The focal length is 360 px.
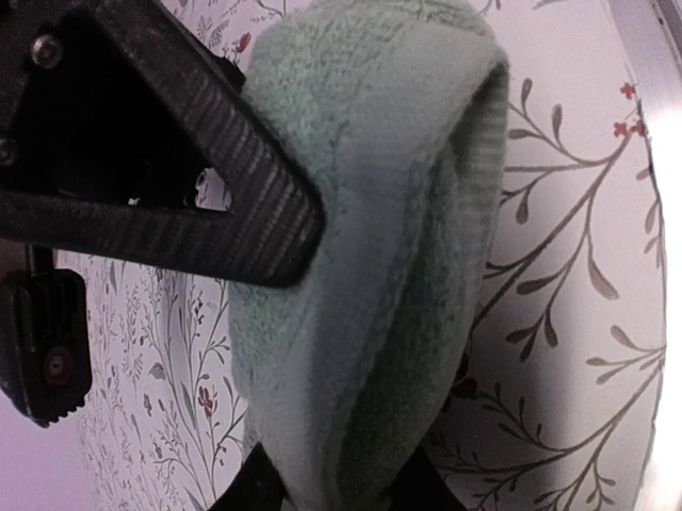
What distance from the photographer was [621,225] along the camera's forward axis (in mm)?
65

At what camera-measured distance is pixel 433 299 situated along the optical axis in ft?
0.183

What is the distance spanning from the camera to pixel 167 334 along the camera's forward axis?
19.8cm

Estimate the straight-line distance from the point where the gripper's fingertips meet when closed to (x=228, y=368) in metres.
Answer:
0.079

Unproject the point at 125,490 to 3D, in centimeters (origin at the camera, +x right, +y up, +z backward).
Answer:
(-23.5, -26.5, -29.2)

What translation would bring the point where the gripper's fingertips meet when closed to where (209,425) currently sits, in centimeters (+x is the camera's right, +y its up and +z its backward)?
(-6.7, -3.9, -7.2)

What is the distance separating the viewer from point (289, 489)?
0.060 metres

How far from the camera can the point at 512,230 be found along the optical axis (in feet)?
0.269

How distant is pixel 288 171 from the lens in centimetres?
5.3

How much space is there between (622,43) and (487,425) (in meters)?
0.105

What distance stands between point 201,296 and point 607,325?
0.547 ft

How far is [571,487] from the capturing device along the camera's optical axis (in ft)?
0.212

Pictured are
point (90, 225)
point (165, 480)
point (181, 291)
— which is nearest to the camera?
point (90, 225)

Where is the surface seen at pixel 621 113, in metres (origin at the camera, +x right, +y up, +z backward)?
(0.067, 0.032, -0.064)

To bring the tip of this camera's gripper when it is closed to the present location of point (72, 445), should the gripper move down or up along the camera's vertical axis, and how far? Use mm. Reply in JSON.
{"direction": "down", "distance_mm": 300}

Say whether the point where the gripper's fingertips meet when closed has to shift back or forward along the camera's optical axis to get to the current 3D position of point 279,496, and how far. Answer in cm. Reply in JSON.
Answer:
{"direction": "back", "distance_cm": 3.6}

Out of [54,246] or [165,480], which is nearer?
[54,246]

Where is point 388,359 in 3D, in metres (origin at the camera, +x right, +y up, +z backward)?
(0.008, -0.018, -0.056)

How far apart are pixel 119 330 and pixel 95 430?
0.793ft

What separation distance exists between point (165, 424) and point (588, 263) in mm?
244

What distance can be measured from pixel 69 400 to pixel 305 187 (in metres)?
0.127

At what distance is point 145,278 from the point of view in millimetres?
224

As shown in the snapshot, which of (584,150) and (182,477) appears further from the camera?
(182,477)

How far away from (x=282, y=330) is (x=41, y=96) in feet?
0.214

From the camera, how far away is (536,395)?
0.245ft

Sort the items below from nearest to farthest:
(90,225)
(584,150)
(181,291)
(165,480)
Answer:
(90,225) < (584,150) < (181,291) < (165,480)
